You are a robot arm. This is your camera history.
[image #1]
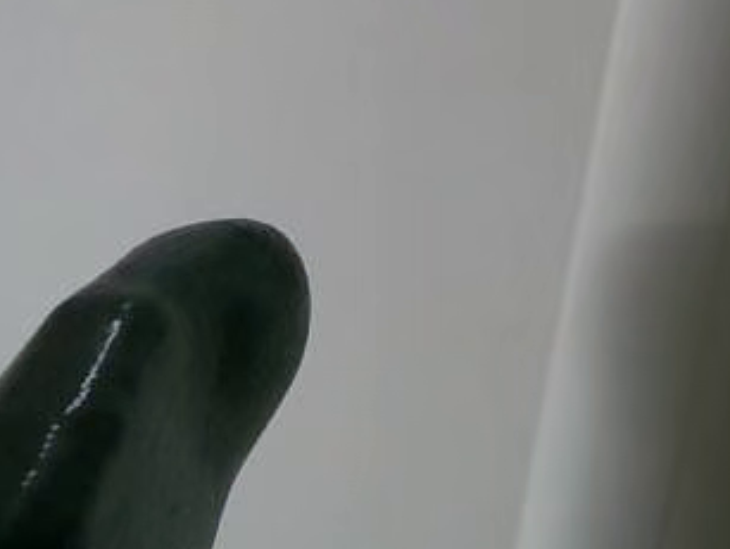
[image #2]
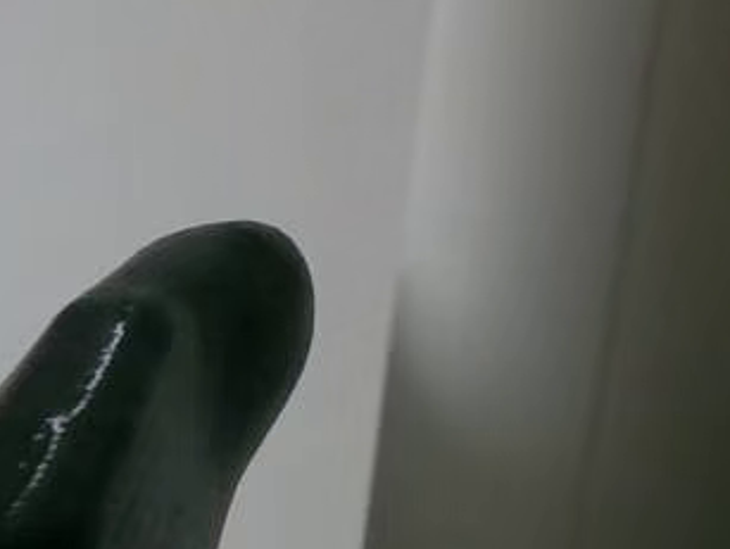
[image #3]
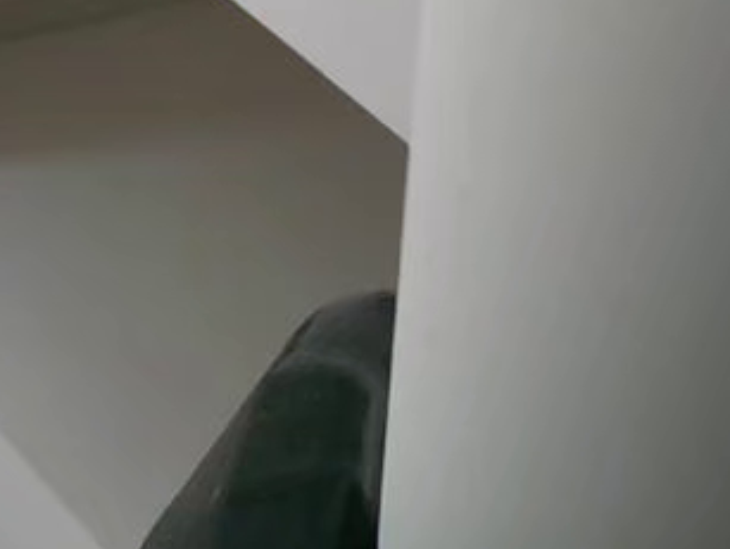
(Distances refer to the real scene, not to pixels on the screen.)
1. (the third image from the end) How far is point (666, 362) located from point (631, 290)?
It comes to 0.008 m.
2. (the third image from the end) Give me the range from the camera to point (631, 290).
That's 0.093 m.
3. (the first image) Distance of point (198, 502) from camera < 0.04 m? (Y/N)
N
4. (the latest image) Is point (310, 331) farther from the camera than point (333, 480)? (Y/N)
Y
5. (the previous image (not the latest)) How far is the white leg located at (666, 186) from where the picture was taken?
About 0.060 m.
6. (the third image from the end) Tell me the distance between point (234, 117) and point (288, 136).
About 0.056 m, straight-line.
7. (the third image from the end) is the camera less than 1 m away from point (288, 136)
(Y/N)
Y
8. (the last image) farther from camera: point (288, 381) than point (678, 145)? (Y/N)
Y
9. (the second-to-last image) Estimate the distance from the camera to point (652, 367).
It's roughly 0.063 m from the lens.
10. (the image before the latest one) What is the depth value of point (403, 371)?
It's 0.068 m away.
